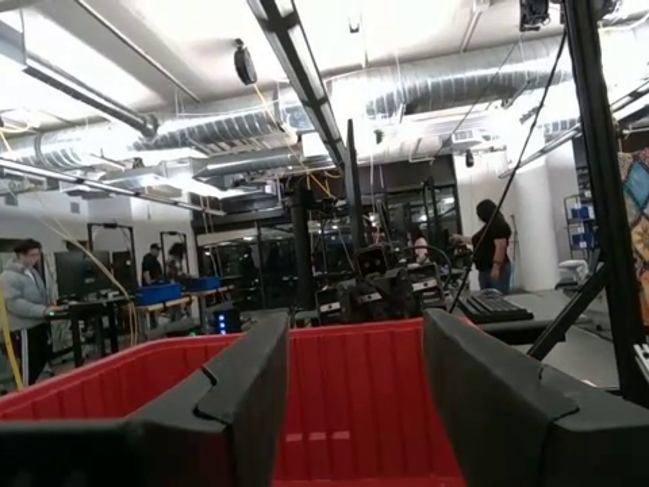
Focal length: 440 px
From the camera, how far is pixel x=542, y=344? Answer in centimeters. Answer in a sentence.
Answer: From the lens, pixel x=542, y=344 is about 71.0 centimeters away.
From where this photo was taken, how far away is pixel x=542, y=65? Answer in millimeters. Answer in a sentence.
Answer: Along the camera's viewing axis, pixel x=542, y=65 is 3783 millimeters out.
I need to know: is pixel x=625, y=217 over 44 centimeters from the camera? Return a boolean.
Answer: true
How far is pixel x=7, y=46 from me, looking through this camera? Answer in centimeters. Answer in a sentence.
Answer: Pixel x=7, y=46 has a depth from the camera of 269.5 centimeters.
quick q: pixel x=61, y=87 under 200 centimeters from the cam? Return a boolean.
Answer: false
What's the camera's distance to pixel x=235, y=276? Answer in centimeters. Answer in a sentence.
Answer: Pixel x=235, y=276 is at a depth of 556.6 centimeters.
